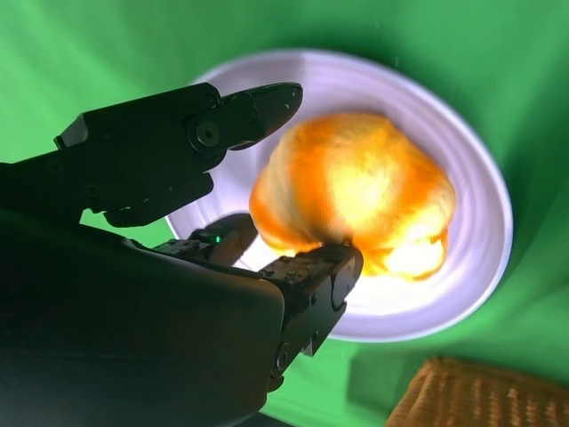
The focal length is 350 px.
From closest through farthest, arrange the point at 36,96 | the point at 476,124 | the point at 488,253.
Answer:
the point at 476,124, the point at 488,253, the point at 36,96

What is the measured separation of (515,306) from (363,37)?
174 mm

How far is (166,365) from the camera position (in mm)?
76

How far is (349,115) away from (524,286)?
13.7 centimetres

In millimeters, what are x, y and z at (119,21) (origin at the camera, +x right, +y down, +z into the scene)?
(-89, -99, 177)

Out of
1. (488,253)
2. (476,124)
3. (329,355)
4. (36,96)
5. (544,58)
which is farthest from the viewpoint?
(329,355)

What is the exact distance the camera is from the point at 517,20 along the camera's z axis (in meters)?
0.12

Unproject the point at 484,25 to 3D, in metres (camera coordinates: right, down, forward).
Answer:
(0.073, -0.071, 0.128)

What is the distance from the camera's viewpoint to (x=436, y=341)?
0.806ft

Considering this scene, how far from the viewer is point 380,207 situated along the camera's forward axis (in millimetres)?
177

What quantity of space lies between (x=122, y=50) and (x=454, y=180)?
0.612ft

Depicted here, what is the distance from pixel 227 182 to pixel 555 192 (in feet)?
0.64

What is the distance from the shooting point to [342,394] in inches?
13.45

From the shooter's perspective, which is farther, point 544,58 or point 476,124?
point 476,124

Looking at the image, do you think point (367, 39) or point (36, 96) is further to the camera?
point (36, 96)

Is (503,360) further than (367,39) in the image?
Yes

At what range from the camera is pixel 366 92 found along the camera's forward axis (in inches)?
7.07

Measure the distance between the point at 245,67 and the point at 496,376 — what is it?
0.853 feet

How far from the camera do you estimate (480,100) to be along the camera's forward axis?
0.474ft

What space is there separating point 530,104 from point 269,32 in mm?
115

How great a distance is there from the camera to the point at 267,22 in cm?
15.4

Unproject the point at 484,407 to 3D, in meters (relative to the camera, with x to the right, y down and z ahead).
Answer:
(0.125, 0.126, 0.220)

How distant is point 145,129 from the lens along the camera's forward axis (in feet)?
0.33
